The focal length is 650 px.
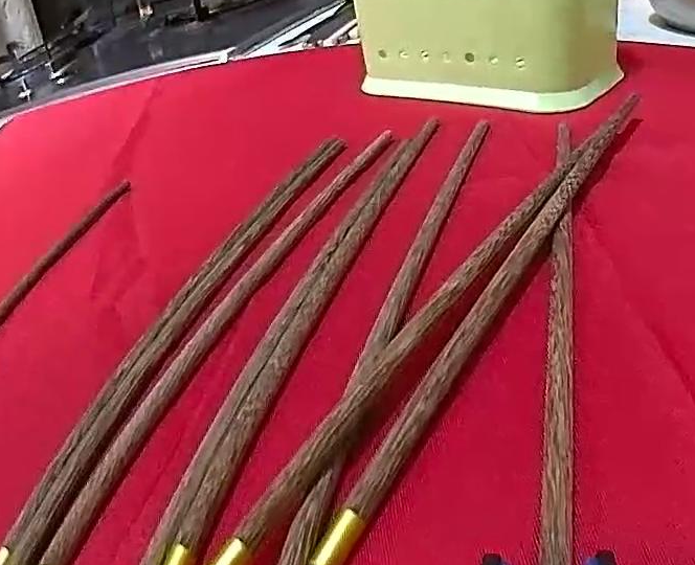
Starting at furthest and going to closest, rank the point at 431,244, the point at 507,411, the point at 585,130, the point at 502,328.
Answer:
the point at 585,130 → the point at 431,244 → the point at 502,328 → the point at 507,411

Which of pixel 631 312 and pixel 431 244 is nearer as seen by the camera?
pixel 631 312

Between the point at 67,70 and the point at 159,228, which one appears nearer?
the point at 159,228

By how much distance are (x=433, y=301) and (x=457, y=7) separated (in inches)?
7.44

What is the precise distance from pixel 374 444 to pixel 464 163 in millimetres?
145

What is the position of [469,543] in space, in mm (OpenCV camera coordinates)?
(25, 57, 130)

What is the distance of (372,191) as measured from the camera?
0.861ft

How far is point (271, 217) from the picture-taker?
0.878 ft

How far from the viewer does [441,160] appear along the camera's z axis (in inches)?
11.02

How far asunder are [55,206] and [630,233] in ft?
1.077

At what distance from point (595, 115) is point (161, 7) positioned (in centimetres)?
62.3

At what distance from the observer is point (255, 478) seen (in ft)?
0.532

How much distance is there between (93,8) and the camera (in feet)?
3.083

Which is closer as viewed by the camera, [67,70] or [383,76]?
[383,76]

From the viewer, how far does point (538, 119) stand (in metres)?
0.296

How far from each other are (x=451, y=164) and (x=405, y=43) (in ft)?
0.343

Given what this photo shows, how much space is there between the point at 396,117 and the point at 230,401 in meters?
0.201

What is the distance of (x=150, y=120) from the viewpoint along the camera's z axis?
452 millimetres

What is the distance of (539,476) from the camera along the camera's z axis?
0.140m

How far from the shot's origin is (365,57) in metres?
0.366

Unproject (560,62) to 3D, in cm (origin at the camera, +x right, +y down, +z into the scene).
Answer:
(9.6, -11.1, 29.1)

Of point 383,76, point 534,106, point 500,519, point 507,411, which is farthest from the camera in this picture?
point 383,76

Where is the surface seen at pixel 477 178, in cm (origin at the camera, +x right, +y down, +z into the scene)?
(5.1, -4.3, 26.0)
